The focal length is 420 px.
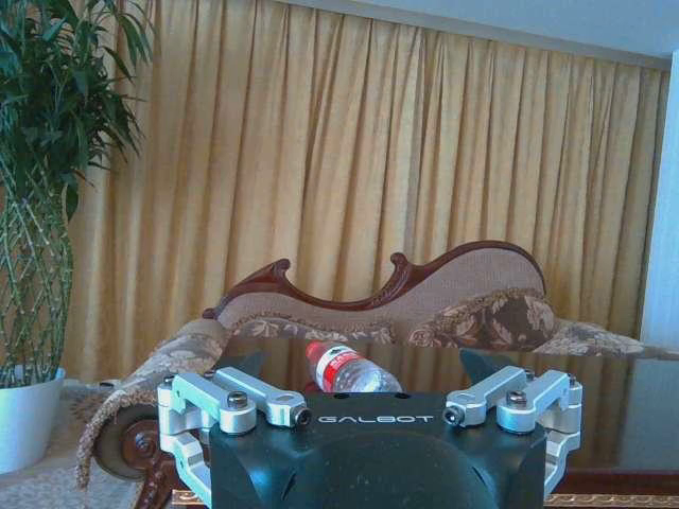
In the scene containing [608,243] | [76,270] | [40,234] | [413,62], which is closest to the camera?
[40,234]

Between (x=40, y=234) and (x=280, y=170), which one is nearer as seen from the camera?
(x=40, y=234)

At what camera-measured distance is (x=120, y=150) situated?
6.887ft

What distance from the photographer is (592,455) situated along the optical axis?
0.446m

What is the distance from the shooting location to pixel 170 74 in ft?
7.646

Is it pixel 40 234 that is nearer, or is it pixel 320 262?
pixel 40 234

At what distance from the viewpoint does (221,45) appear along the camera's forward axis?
2.367m

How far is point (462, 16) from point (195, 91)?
1538 millimetres

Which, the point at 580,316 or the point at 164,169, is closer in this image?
the point at 164,169

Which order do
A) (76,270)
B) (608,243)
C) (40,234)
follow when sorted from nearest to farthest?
(40,234) < (76,270) < (608,243)

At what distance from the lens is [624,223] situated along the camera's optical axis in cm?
284.5

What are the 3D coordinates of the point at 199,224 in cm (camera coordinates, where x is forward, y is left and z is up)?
(241.3, 81.2, 20.8)

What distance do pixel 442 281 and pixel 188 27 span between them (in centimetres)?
198.3

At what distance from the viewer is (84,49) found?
1723mm

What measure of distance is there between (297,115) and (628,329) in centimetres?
265.5

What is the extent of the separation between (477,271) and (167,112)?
1.896 m

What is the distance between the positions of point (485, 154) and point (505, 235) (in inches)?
21.35

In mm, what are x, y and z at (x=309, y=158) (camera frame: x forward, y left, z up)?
(2482, 186, 604)

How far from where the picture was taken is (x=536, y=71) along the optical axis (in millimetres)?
2698

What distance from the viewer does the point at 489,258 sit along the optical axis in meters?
2.093

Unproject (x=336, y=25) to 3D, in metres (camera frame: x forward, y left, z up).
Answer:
(2.468, 0.023, 1.392)

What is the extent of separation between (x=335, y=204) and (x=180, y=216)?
35.37 inches

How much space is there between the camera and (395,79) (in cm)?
253.5
